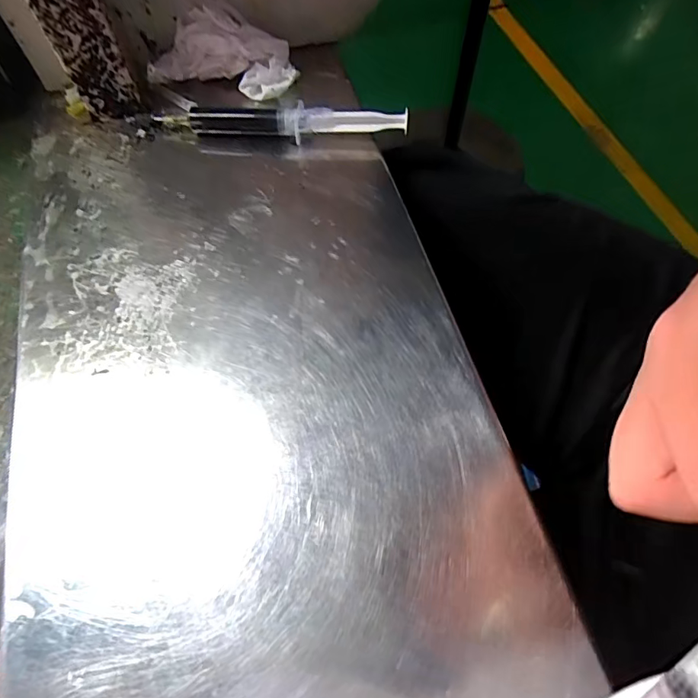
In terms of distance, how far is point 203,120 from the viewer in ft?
1.081

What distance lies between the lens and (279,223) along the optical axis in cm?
29.7

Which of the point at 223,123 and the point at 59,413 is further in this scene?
the point at 223,123

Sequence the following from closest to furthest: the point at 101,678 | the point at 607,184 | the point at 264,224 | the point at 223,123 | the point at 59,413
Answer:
the point at 101,678 < the point at 59,413 < the point at 264,224 < the point at 223,123 < the point at 607,184

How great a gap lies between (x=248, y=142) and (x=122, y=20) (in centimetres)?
12.2

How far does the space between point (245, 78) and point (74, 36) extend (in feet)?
0.357

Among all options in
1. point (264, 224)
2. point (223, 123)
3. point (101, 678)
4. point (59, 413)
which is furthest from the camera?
point (223, 123)

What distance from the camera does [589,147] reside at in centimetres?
133.6

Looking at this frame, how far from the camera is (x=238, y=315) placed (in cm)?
26.5

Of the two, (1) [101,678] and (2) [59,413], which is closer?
(1) [101,678]

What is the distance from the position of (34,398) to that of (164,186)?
153 millimetres

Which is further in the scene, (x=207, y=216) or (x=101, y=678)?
(x=207, y=216)

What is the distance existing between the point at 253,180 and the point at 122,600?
24.7 centimetres

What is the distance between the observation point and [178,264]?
28.3cm

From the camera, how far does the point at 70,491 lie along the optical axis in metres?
0.229

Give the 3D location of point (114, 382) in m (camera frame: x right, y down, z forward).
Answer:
(-0.125, 0.018, 0.253)

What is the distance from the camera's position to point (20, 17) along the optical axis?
0.311 m

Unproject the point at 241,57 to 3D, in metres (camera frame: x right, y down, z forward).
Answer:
(-0.079, -0.212, 0.345)

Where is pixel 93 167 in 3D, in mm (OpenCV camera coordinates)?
(-174, -124, 323)

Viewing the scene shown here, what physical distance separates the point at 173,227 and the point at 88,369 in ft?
0.331

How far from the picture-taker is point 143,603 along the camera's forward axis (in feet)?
0.660

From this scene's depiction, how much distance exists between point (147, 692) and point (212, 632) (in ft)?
0.101

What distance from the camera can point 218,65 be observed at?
346mm
